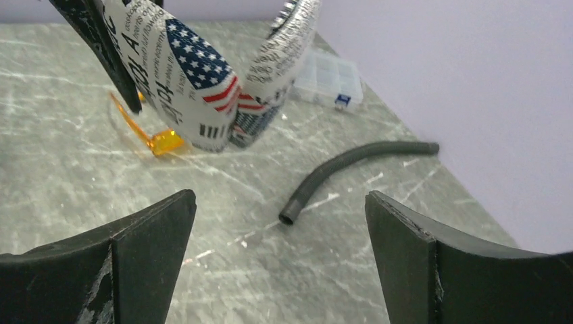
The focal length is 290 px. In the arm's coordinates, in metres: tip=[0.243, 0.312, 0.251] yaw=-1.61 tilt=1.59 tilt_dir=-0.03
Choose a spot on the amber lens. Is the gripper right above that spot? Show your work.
Amber lens: pixel (161, 143)
Where the gripper would land: (224, 314)
Gap right in the picture ≈ -0.122 m
Gap up in the picture ≈ 0.202 m
Picture right, in the arm's axes = (cos(yaw), sin(yaw)) = (cos(-1.61), sin(-1.61)) = (-0.039, -0.999)
Picture up, in the arm's axes = (-sin(yaw), cos(yaw)) = (0.999, -0.039)
Move = gap right * picture right + gap up * picture up = -0.122 * (-0.039, -0.999) + 0.202 * (0.999, -0.039) = (0.207, 0.114) m
Target = tip + move = (0.243, 0.312) + (0.207, 0.114) = (0.450, 0.426) m
Length of the move = sqrt(0.207^2 + 0.114^2) = 0.236 m
Lined up (within 0.02 m)? 0.236 >= 0.02, so no
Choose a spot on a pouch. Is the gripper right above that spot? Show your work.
Pouch: pixel (203, 88)
Where the gripper would land: (224, 314)
Gap right in the picture ≈ -0.044 m
Gap up in the picture ≈ 0.010 m
Picture right, in the arm's axes = (cos(yaw), sin(yaw)) = (cos(-1.61), sin(-1.61)) = (-0.039, -0.999)
Picture up, in the arm's axes = (-sin(yaw), cos(yaw)) = (0.999, -0.039)
Move = gap right * picture right + gap up * picture up = -0.044 * (-0.039, -0.999) + 0.010 * (0.999, -0.039) = (0.012, 0.044) m
Target = tip + move = (0.243, 0.312) + (0.012, 0.044) = (0.255, 0.356) m
Length of the move = sqrt(0.012^2 + 0.044^2) = 0.046 m
Lined up (within 0.02 m)? 0.046 >= 0.02, so no
